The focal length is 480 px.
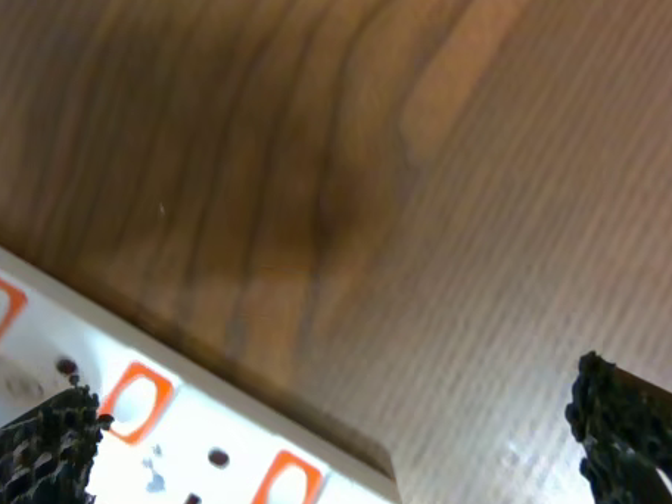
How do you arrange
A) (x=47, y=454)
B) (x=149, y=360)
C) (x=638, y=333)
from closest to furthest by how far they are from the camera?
(x=47, y=454)
(x=149, y=360)
(x=638, y=333)

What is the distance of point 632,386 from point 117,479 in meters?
0.14

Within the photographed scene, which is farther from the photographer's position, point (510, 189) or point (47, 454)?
point (510, 189)

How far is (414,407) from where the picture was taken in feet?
0.55

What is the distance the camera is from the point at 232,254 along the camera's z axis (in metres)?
0.17

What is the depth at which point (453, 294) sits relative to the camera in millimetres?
167

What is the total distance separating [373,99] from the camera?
6.45 inches

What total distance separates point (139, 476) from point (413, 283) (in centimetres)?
10.5

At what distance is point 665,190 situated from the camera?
16.6 centimetres

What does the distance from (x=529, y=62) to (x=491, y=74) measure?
0.01 meters

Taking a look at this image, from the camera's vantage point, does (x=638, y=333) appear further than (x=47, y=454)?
Yes

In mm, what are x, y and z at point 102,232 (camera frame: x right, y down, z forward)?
(-82, -7, 164)

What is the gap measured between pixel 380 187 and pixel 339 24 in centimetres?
5.8

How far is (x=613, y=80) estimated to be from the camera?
164 mm

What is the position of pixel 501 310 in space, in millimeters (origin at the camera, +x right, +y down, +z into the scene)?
(57, 20, 167)

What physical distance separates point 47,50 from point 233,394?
13.6 cm

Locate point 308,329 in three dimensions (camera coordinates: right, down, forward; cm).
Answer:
(-1.0, 2.7, 16.6)

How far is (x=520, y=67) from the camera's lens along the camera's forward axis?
0.536 feet

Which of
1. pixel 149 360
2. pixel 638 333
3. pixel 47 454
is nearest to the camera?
pixel 47 454

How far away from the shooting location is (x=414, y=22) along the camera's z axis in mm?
163

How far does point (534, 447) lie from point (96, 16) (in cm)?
21.3

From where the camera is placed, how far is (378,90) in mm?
164
